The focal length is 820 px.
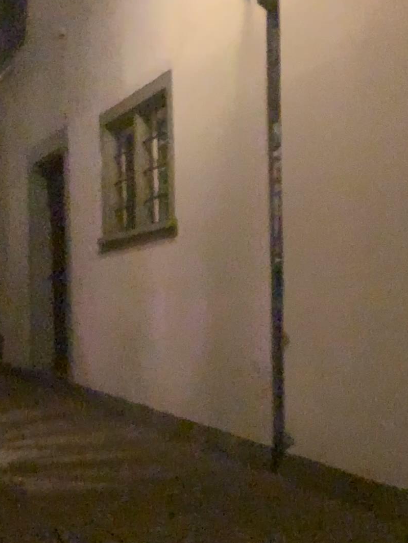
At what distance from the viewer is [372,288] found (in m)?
4.93

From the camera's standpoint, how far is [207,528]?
449cm

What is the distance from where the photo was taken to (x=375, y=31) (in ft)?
16.3

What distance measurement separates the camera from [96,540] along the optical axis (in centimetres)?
434

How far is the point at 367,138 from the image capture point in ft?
16.4
